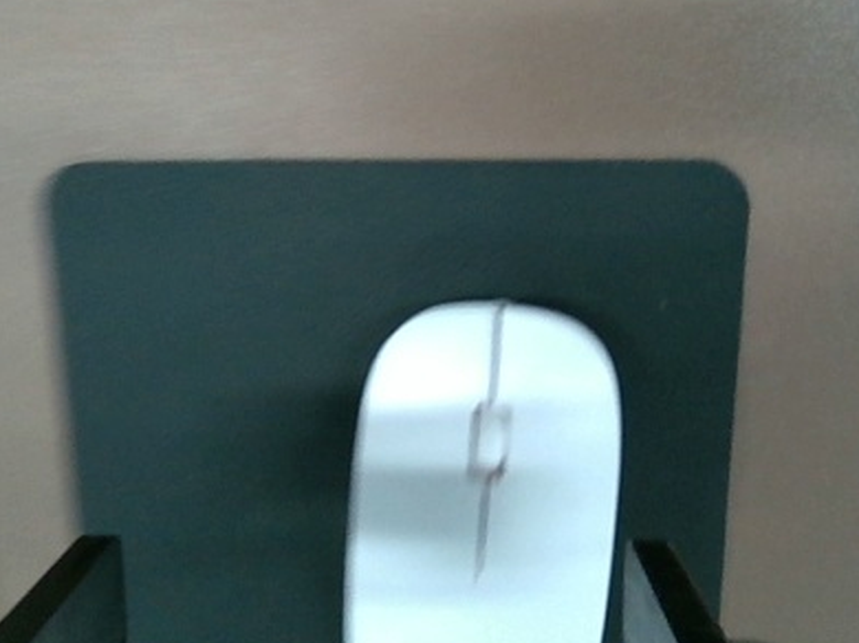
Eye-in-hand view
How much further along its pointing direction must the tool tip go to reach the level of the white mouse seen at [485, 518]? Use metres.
0.023 metres forward.
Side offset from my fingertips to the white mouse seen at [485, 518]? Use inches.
About 0.9 inches to the right.
